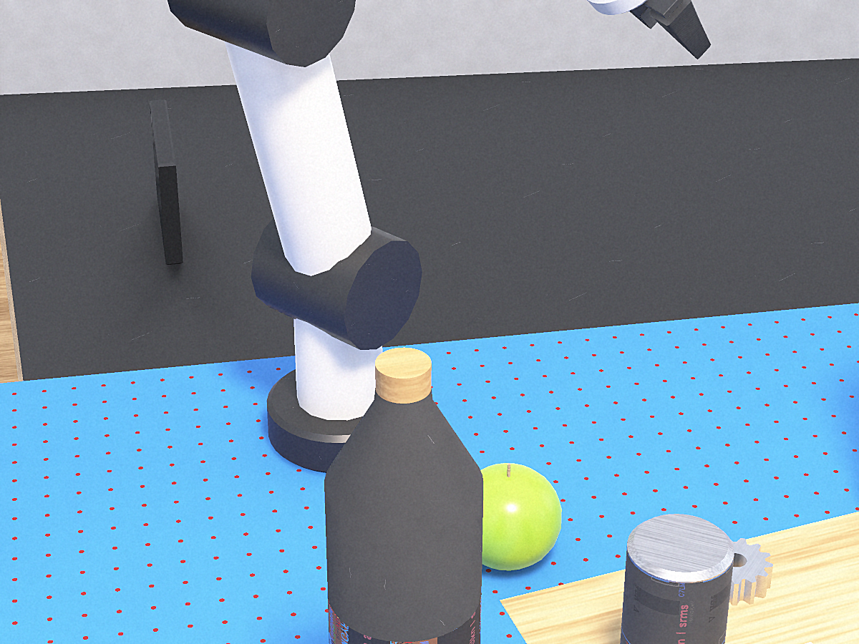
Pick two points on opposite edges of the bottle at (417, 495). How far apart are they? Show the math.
True size ≈ 8.6 cm
Endpoints: (324, 495), (482, 495)
Size in pixels = 482 − 324 = 158 px
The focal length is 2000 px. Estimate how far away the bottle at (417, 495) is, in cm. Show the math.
Distance = focal length × true size ÷ size in pixels = 2000 × 8.6 ÷ 158 = 108.9 cm
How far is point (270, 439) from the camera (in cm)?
152.8
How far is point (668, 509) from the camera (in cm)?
146.6
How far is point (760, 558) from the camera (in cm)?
138.7
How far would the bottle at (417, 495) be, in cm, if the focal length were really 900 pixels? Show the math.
Distance = focal length × true size ÷ size in pixels = 900 × 8.6 ÷ 158 = 49.0 cm
